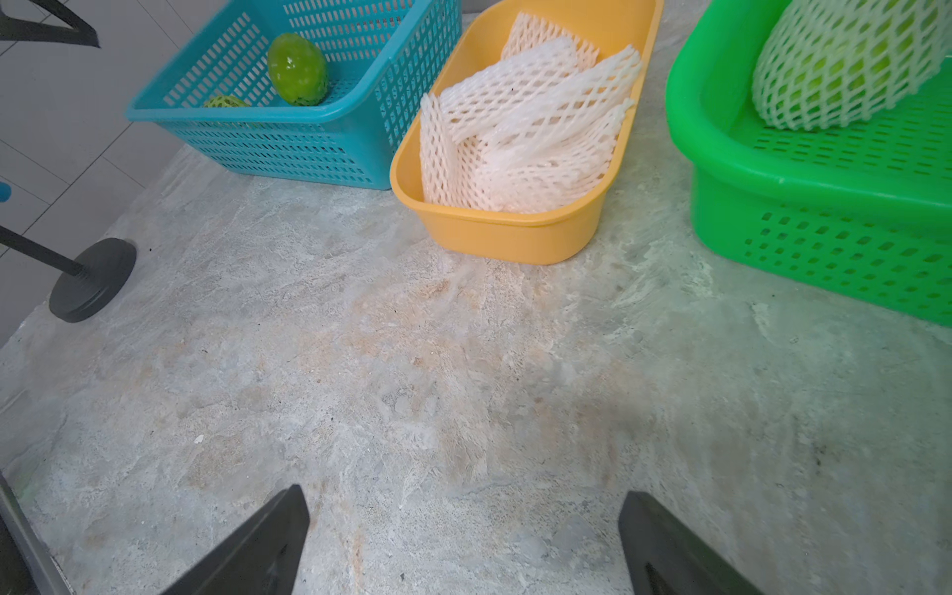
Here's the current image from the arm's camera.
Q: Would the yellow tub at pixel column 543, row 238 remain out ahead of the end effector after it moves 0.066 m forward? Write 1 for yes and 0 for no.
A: 1
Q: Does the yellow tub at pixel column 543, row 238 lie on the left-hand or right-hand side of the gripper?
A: right
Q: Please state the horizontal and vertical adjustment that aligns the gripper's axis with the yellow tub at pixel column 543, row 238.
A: right by 0.053 m, up by 0.031 m
